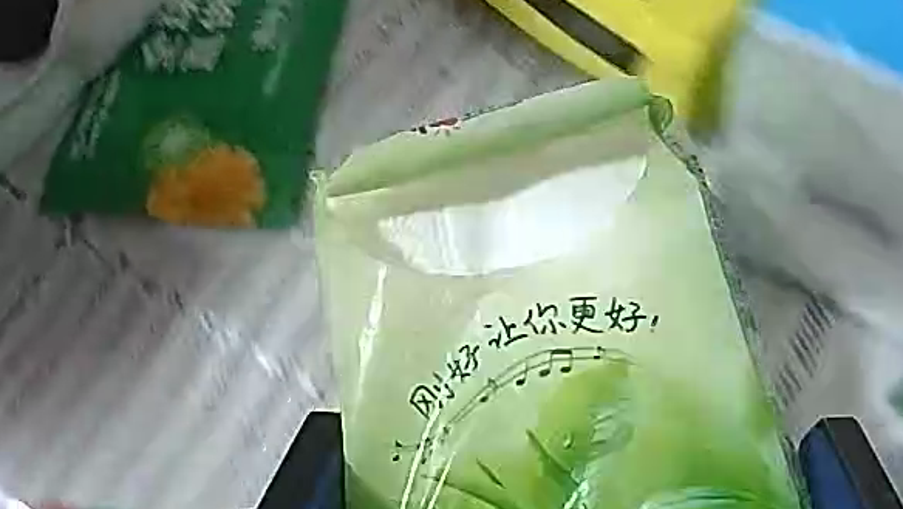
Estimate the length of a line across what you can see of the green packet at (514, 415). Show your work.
Actual size ≈ 5.0 cm
Opposite edges: (347, 462), (752, 349)
Size in pixels = √((752 - 347)² + (462 - 349)²) = 420 px
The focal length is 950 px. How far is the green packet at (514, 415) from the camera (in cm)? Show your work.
Depth = focal length · actual size / size in pixels = 950 · 5.0 / 420 = 11.3 cm
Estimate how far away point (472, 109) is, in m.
0.171
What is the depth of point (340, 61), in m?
0.178
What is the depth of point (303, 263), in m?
0.155
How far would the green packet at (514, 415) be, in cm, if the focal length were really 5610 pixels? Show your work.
Depth = focal length · actual size / size in pixels = 5610 · 5.0 / 420 = 66.8 cm
